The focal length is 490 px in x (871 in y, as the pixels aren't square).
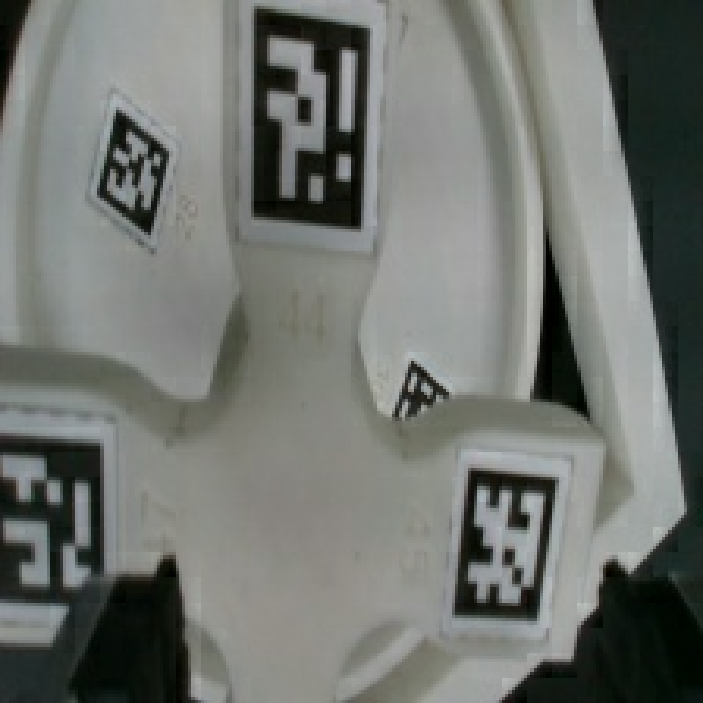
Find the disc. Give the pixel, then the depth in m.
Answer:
[95, 127], 0.179 m

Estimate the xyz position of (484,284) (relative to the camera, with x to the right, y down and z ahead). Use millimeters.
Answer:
(54, -15, 210)

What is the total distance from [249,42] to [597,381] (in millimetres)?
177

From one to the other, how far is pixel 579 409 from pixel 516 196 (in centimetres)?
7.1

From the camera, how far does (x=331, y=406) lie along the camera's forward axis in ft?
0.317

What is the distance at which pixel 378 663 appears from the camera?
21.9 centimetres

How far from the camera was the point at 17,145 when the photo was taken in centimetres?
16.7

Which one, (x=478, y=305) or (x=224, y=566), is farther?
(x=478, y=305)

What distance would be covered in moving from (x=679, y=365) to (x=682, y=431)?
20mm

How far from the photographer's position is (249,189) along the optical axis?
88 millimetres

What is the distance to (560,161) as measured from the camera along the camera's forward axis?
186 mm

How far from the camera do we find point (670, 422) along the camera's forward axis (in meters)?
0.204

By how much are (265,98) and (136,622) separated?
0.167ft

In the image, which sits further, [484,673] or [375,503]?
[484,673]

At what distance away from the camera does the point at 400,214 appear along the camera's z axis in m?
0.200

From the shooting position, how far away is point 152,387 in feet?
0.311

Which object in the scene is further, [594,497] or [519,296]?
[519,296]

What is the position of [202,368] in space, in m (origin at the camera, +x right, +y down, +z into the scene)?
(-0.062, 0.005, 0.199)
